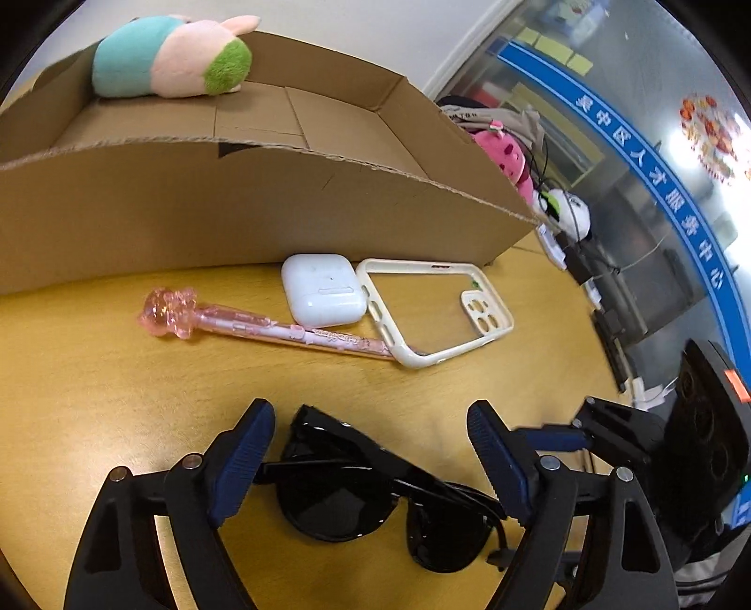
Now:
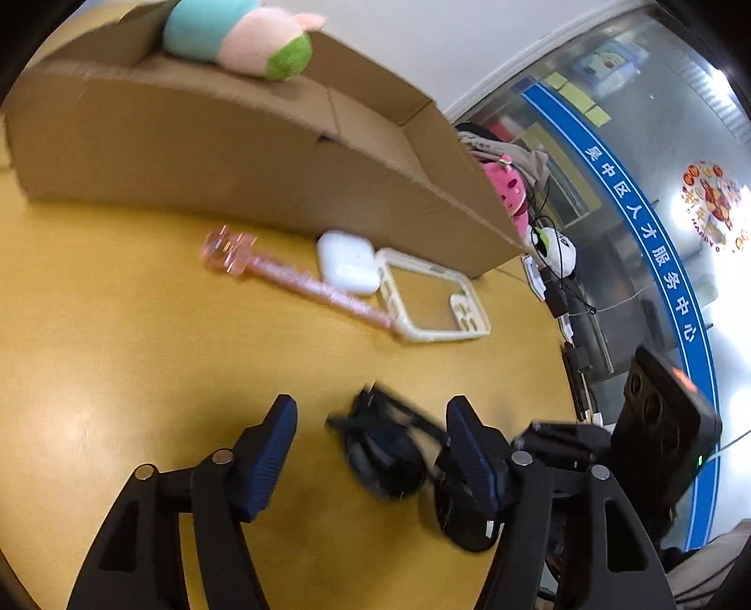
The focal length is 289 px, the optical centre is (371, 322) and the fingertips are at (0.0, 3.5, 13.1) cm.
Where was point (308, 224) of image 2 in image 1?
[265, 253]
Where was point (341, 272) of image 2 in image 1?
[313, 303]
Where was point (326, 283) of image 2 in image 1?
[296, 322]
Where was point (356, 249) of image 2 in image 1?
[327, 270]
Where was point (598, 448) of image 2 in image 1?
[651, 441]
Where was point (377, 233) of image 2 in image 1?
[354, 242]
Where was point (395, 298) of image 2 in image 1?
[387, 320]
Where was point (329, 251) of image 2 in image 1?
[295, 281]
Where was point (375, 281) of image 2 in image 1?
[360, 304]
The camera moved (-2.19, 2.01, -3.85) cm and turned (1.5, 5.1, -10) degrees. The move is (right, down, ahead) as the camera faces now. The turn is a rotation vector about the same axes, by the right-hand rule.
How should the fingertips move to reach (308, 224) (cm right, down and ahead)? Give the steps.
In image 1: (265, 253)
Lens distortion: small
Without the rotation = (265, 253) rotated by (-1.5, -5.1, 10) degrees = (249, 239)
Shift in x = 249 − 308 = -59 px
Pixels from centre = 249 − 371 = -122 px
Depth = (focal length × move right − pixels from centre × move ahead) ÷ shift = (289 × (-2.19) − (-122) × (-3.85)) ÷ (-59) = (-632.91 − 469.7) ÷ (-59) = -1102.61 ÷ (-59) = 18.7 cm
Right of the camera ≈ -4.3 cm
Down from the camera ≈ -6.7 cm
From the fingertips = (right, down, depth) − fingertips = (-4.3, -6.7, 18.7) − (0.0, 3.5, 13.1) = (-4.3, -10.2, 5.6) cm
If I closed now, would that point be between the fingertips? no
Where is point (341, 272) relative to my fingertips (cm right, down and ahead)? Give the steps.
In image 1: (313, 303)
Lens distortion: small
Without the rotation = (313, 303) rotated by (-1.5, -5.1, 10) degrees = (290, 298)
Shift in x = 290 − 341 = -51 px
Pixels from centre = 290 − 371 = -81 px
Depth = (focal length × move right − pixels from centre × move ahead) ÷ shift = (289 × (-2.19) − (-81) × (-3.85)) ÷ (-51) = (-632.91 − 311.85) ÷ (-51) = -944.76 ÷ (-51) = 18.5 cm
Right of the camera = (x − centre x) × depth ÷ focal length = (341 − 371) × 18.5 ÷ 289 = -1.9 cm
Down from the camera = (y − centre y) × depth ÷ focal length = (272 − 322) × 18.5 ÷ 289 = -3.2 cm
From the fingertips = (right, down, depth) − fingertips = (-1.9, -3.2, 18.5) − (0.0, 3.5, 13.1) = (-1.9, -6.7, 5.4) cm
If I closed now, would that point be between the fingertips? no
